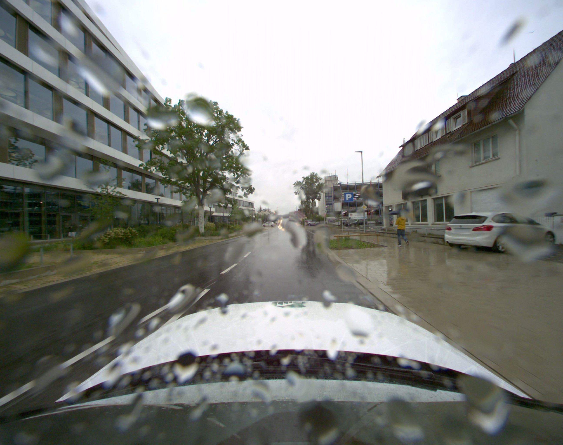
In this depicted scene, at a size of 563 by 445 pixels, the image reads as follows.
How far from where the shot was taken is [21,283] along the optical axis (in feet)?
18.1

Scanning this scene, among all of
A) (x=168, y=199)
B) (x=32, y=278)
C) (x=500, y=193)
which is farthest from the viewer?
(x=168, y=199)

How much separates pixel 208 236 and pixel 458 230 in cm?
1752

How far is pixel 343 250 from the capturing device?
10.7 meters

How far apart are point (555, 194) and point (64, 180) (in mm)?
36661

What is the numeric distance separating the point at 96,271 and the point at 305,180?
74.9 metres

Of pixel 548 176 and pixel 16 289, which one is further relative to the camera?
pixel 548 176

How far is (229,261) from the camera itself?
8.34 m

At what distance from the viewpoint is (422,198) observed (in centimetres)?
1792

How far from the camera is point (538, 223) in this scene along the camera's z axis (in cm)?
859

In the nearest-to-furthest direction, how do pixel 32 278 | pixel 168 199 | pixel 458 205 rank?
pixel 32 278 < pixel 458 205 < pixel 168 199

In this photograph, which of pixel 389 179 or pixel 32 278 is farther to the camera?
pixel 389 179

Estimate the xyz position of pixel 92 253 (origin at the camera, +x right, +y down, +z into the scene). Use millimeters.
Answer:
(-9708, 1597, 10593)

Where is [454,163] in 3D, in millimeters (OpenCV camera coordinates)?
(11654, -3936, 14491)

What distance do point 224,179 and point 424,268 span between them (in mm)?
20113

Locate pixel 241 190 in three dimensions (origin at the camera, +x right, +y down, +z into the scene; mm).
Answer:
(-5171, -3664, 25046)

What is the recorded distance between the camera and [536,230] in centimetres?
841

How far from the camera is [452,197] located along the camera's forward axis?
1505cm

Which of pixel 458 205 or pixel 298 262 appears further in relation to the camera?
pixel 458 205

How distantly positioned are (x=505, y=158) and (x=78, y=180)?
35.3 m

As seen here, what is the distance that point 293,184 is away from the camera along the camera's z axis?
7543cm

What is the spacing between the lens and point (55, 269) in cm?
651

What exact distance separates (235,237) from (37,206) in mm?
94293
